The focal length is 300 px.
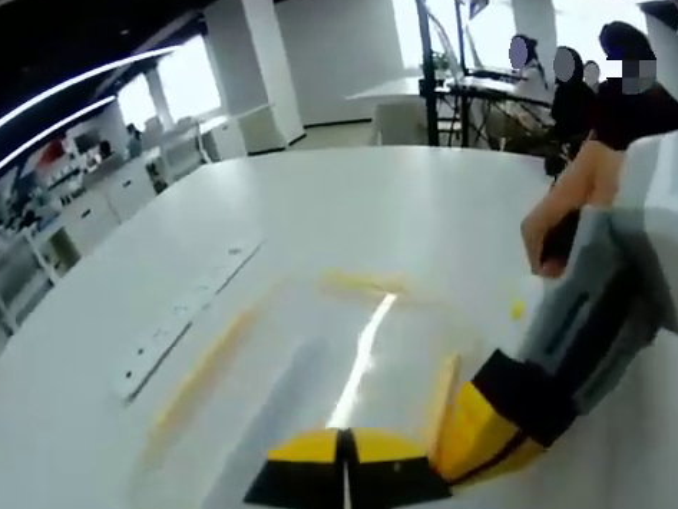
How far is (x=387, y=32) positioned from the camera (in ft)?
11.60

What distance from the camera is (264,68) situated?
347.9 cm

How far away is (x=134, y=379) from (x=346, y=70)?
16.008 ft

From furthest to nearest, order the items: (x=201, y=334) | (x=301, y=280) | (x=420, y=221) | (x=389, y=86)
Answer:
(x=389, y=86), (x=420, y=221), (x=301, y=280), (x=201, y=334)

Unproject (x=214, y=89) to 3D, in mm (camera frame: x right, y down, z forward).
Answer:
(-2044, -2791, 4191)

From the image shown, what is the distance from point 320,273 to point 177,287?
8.40 inches

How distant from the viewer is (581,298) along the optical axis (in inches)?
3.14

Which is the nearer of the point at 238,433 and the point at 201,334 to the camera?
the point at 238,433

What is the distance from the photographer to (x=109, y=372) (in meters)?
0.27

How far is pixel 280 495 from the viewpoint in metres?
0.06

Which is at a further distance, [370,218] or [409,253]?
[370,218]

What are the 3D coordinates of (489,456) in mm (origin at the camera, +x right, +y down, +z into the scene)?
(62, 81, 92)

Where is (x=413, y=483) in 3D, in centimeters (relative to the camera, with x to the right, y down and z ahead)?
(2.0, 5.9, 6.0)

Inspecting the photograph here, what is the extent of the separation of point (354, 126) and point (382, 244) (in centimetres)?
452.3

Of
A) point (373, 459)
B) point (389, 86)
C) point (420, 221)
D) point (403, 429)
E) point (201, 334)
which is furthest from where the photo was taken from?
point (389, 86)

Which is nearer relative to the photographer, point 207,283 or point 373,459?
point 373,459

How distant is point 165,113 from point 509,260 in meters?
6.20

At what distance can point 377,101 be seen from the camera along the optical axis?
6.524 ft

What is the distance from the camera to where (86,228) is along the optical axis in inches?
58.98

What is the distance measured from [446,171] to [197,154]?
241.9 centimetres

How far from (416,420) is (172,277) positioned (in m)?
0.39

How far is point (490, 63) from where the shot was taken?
133.32 inches

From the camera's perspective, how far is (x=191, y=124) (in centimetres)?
224.0
